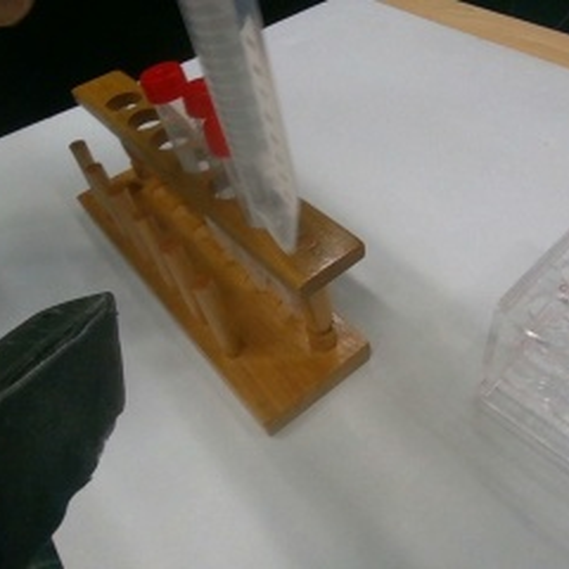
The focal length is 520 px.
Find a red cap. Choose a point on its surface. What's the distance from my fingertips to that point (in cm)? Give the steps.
Where the fingertips would meet: pixel (360, 314), depth ≈ 11.2 cm
Red cap: pixel (162, 79), depth ≈ 23.0 cm
Ahead = object depth - fingertip depth = 23.0 - 11.2 = 11.8 cm
Right of the fingertips ≈ -7.9 cm
Down from the fingertips ≈ -9.8 cm
Straight-line distance = sqrt(ahead^2 + right^2 + down^2) = sqrt(11.8^2 + (-7.9)^2 + (-9.8)^2) = 17.3 cm
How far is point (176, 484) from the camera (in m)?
0.241
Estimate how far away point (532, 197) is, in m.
0.345
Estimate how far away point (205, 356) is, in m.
0.281
